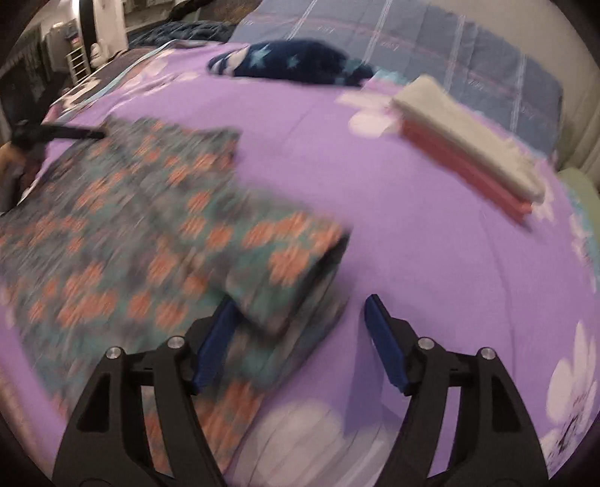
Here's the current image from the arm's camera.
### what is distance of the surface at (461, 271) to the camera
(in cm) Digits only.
14.0

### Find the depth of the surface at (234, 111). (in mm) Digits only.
256

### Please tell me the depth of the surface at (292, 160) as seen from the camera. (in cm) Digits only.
20.1

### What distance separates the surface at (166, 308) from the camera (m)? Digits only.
0.124

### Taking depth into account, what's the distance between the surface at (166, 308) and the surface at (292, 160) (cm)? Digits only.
15.9

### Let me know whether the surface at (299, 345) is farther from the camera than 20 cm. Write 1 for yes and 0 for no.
0

